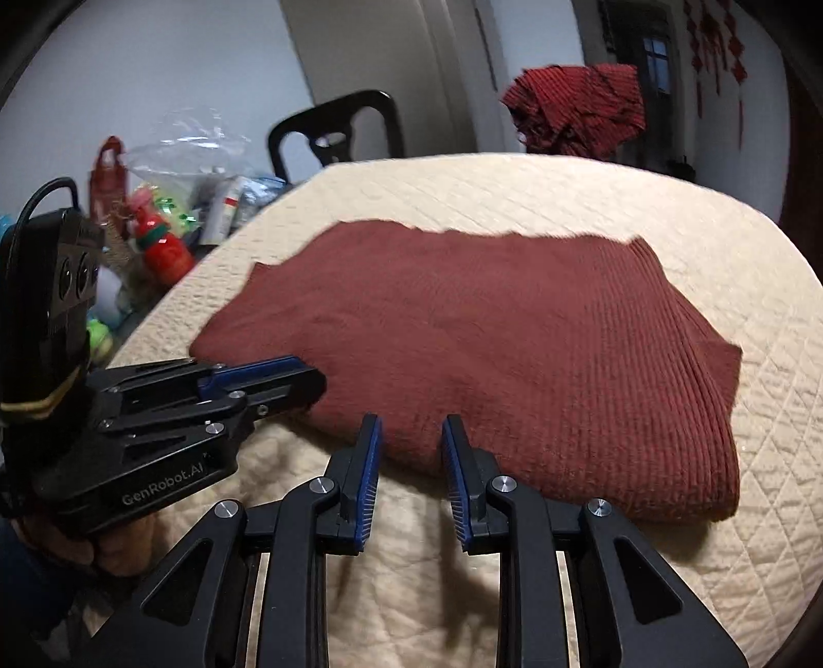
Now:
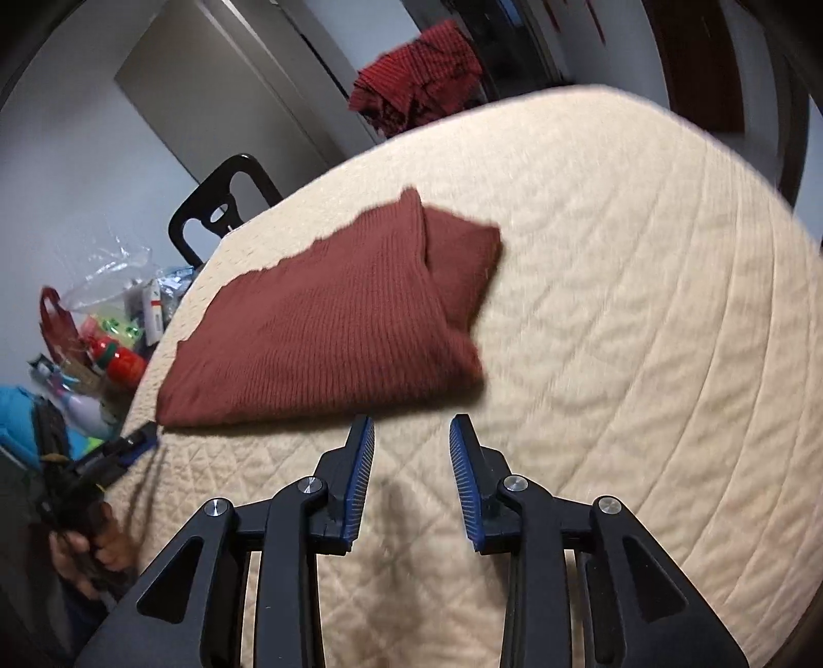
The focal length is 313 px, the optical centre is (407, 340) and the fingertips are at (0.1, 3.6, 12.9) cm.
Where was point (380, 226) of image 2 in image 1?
[617, 264]
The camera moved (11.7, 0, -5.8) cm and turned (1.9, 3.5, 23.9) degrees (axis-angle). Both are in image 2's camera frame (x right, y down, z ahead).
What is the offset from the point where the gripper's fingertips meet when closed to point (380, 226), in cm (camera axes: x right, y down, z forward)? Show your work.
Match in image 1: (617, 264)
Lens distortion: too large to triangulate
Depth: about 23.3 cm
Right of the camera: about -2.1 cm
Down from the camera: about -8.9 cm
Offset = (right, down, depth) - fingertips = (-2.1, -8.9, 23.3) - (0.1, 3.6, 12.9) = (-2.2, -12.5, 10.4) cm
Would closing now pinch that exact spot? no
